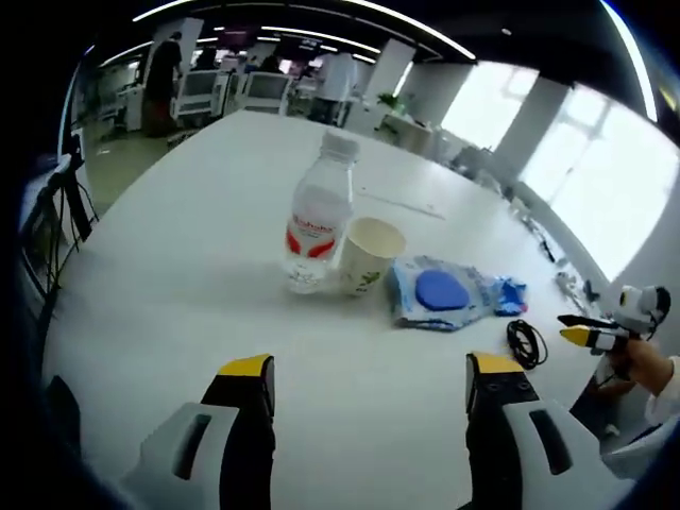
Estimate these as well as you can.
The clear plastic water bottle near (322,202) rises 17.0 cm from the table.
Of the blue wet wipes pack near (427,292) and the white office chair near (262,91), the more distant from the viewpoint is the white office chair.
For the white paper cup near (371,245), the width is 5.2 cm.
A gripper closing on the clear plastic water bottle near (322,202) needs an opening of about 5.0 cm.
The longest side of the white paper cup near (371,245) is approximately 9.3 cm.
